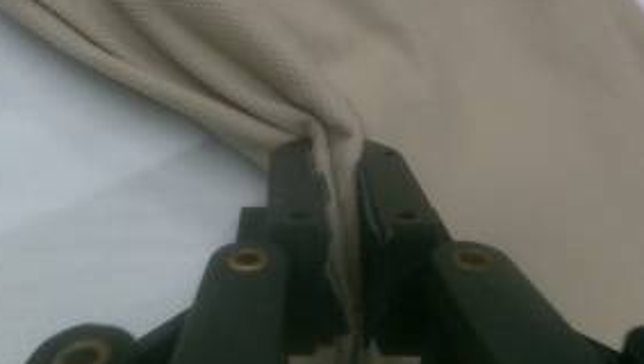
How far back from the lens is the surface at x=242, y=183?
3.6 in

What's the distance from my viewpoint to the surface at x=169, y=199?
4.1 in

At what distance from the camera does the surface at x=315, y=87 appear?
3.5 in

Find the depth of the surface at x=458, y=356.
2.4 in

